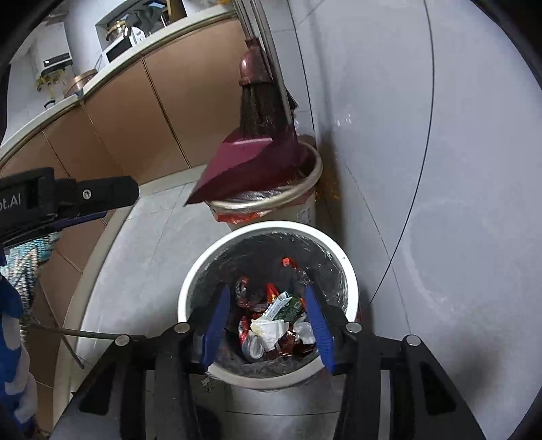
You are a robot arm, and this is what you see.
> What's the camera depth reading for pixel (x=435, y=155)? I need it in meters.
0.095 m
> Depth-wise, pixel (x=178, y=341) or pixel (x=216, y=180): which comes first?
pixel (x=178, y=341)
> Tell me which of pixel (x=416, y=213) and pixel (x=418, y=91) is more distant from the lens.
pixel (x=416, y=213)
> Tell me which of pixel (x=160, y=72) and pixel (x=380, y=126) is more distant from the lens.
pixel (x=160, y=72)
